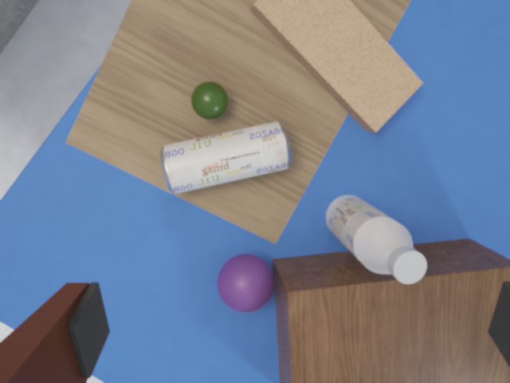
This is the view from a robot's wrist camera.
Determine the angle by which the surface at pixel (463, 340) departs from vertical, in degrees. 90
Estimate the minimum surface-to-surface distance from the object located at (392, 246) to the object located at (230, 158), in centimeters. 8
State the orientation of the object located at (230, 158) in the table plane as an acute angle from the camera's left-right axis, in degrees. 11
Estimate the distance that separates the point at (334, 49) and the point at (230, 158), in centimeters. 16
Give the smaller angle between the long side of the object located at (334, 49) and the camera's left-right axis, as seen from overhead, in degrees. 44
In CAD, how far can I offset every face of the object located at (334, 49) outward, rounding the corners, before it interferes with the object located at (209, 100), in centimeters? 8
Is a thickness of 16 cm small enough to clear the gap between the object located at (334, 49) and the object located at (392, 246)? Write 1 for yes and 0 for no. 0
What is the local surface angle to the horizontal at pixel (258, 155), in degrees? 4
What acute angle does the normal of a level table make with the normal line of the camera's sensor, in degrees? 14
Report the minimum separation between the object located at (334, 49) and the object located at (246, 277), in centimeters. 19
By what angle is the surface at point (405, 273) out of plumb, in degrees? 90
